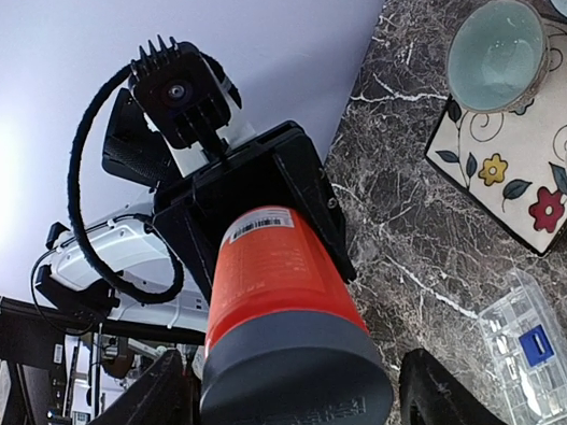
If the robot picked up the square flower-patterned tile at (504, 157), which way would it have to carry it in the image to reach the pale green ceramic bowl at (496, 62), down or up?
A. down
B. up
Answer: B
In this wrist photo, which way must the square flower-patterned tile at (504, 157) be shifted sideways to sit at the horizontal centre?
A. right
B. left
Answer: B
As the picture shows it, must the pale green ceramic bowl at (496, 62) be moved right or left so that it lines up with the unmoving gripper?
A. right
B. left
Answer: B
